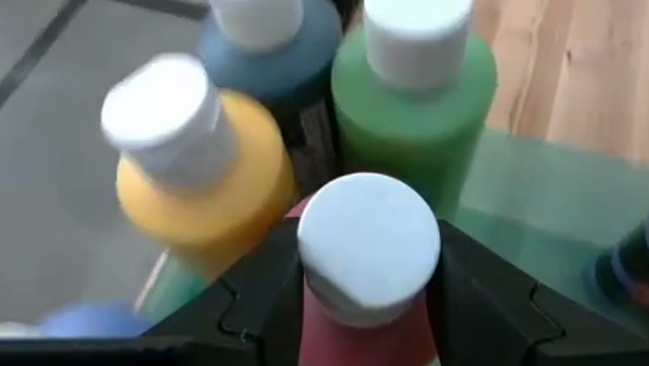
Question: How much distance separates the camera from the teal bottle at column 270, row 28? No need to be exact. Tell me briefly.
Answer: Estimated at 14 cm.

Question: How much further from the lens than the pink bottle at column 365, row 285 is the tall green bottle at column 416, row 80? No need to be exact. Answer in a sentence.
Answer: It's 3 cm deeper.

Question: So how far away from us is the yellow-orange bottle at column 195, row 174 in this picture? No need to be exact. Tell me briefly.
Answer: Roughly 12 cm.

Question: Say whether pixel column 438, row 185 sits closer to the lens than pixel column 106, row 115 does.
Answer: no

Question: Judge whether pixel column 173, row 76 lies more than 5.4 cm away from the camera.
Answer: yes

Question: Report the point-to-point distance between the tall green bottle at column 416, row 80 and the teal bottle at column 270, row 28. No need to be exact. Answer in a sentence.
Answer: It comes to 4 cm.

